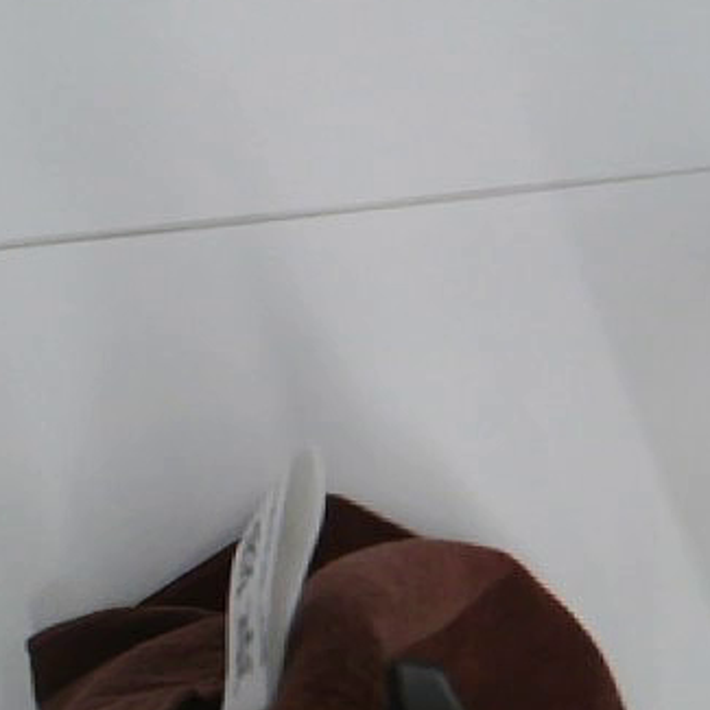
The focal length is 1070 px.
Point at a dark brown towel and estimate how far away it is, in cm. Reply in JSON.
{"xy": [127, 678], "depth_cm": 37.6}
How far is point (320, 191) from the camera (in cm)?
49.0
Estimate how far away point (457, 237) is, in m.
0.501
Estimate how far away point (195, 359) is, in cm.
44.8
